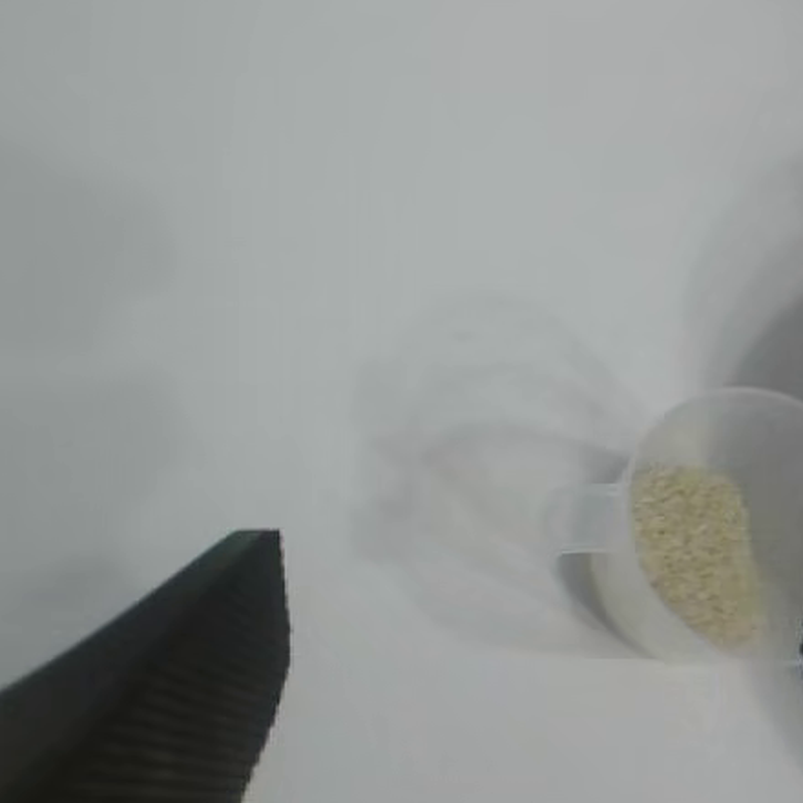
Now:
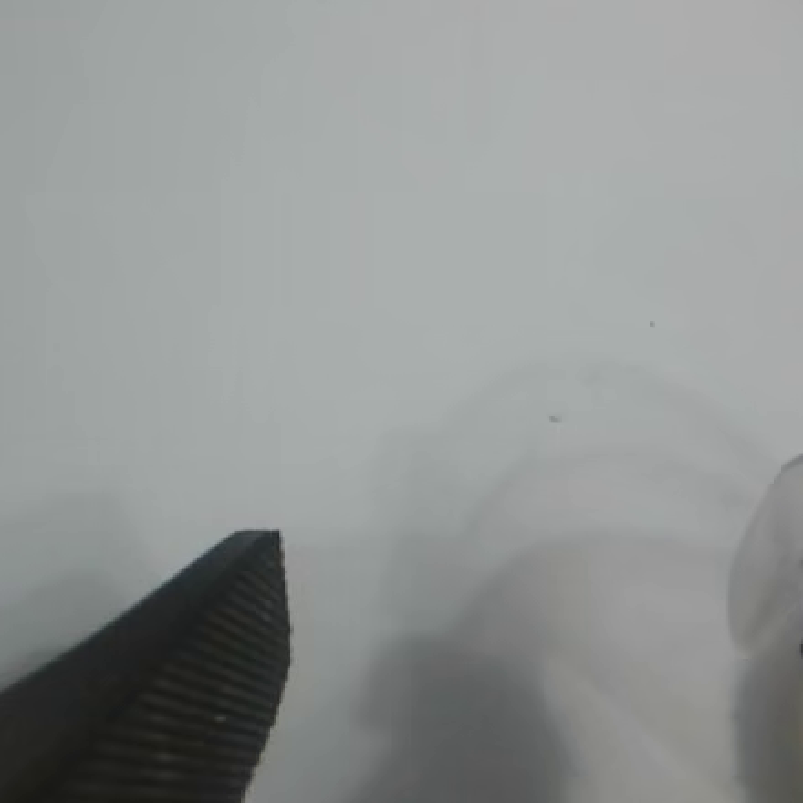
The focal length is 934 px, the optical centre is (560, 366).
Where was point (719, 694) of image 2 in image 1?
[533, 514]
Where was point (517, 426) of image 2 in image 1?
[420, 330]
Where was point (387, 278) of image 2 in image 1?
[328, 202]
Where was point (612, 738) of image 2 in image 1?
[466, 539]
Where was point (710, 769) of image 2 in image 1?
[522, 557]
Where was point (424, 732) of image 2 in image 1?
[356, 534]
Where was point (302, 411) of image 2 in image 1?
[270, 317]
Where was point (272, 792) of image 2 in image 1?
hidden
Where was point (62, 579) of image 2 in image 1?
[126, 437]
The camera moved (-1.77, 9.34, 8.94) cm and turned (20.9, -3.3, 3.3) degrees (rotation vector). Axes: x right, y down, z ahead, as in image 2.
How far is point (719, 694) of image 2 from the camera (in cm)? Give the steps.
Same point in image 1: (533, 514)
Lens distortion: small
With the camera's turn undone = (533, 514) rotated by (-20.9, 3.3, -3.3) degrees = (608, 903)
Shift in y = 903 - 694 = 209 px
Pixels from centre = 903 - 366 = 537 px
Depth = (focal length * move down - pixels from centre * move ahead) / shift = (934 * 9.34 - 537 * 8.94) / 209 = (8723.56 - 4800.78) / 209 = 3922.78 / 209 = 18.8 cm
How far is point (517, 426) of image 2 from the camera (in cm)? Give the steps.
Same point in image 1: (420, 330)
Lens distortion: small
With the camera's turn undone = (420, 330) rotated by (-20.9, 3.3, -3.3) degrees = (477, 688)
Shift in y = 688 - 426 = 262 px
Pixels from centre = 688 - 366 = 322 px
Depth = (focal length * move down - pixels from centre * move ahead) / shift = (934 * 9.34 - 322 * 8.94) / 262 = (8723.56 - 2878.68) / 262 = 5844.88 / 262 = 22.3 cm
